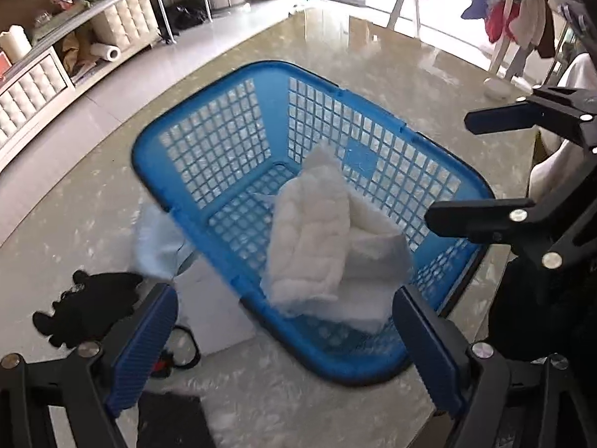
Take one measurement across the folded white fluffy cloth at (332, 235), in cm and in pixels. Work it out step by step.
Real size ≈ 12.1 cm
Opposite edges: (271, 222), (410, 252)
Size in pixels = sqrt((410 - 271)^2 + (252 - 222)^2) = 142 px
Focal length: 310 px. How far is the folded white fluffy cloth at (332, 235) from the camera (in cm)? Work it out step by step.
Distance from the camera = focal length * real size / size in pixels = 310 * 12.1 / 142 = 26.4 cm
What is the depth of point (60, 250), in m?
0.343
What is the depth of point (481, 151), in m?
0.383
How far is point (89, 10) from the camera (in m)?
1.044
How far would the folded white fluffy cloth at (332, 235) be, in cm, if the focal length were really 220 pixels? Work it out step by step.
Distance from the camera = focal length * real size / size in pixels = 220 * 12.1 / 142 = 18.7 cm
